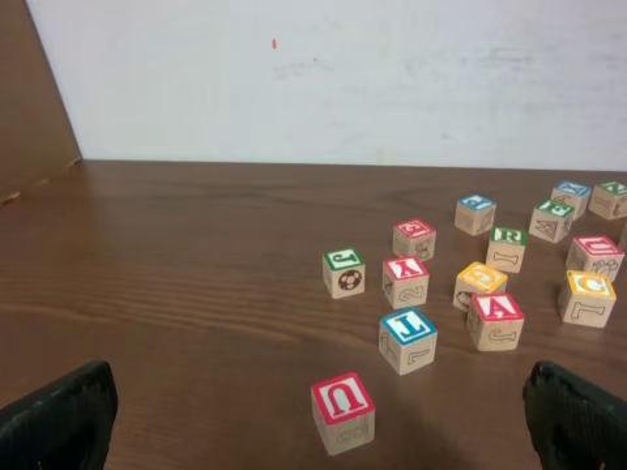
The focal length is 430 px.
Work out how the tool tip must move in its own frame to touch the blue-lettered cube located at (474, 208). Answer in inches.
6.3 inches to the right; 3.6 inches down; 12.9 inches forward
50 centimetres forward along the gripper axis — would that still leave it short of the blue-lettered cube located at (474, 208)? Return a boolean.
false
